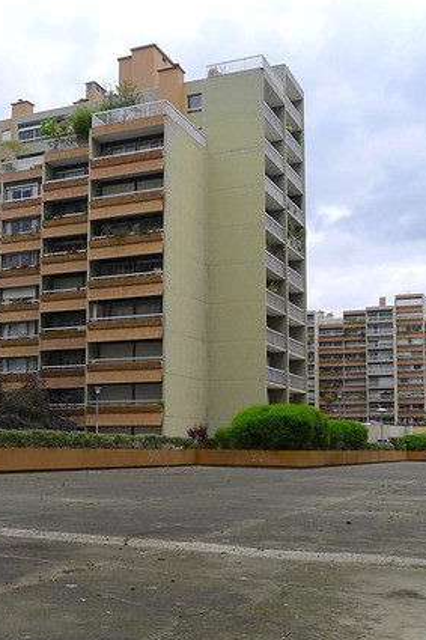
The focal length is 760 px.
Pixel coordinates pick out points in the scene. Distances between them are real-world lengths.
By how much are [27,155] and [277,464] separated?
4115 centimetres

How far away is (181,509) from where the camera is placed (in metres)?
10.6

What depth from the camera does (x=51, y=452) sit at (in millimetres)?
24302

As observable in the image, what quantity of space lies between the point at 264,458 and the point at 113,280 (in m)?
22.7

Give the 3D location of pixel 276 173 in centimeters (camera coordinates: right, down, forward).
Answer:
(459, -1079, 5757)

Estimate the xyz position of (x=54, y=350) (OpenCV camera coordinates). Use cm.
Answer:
(-1123, 213, 5278)

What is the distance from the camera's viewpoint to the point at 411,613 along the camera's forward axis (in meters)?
4.47

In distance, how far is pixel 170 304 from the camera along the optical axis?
162ft

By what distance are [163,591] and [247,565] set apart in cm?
128

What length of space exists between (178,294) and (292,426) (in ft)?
68.4

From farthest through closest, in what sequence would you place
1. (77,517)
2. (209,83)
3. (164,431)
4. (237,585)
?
(209,83) → (164,431) → (77,517) → (237,585)

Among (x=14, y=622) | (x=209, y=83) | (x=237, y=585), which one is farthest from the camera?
(x=209, y=83)

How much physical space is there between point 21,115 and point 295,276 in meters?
28.2

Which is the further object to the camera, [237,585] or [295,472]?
[295,472]

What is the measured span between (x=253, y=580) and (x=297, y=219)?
56666mm

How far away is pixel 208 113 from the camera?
184 ft

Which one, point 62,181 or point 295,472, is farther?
point 62,181

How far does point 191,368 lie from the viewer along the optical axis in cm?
5140

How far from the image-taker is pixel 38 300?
55.7 meters

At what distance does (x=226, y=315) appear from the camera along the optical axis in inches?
2107

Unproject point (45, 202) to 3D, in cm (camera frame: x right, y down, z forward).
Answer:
(-1237, -867, 5551)

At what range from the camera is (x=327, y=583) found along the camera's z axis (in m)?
5.33

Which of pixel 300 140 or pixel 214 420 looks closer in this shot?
pixel 214 420
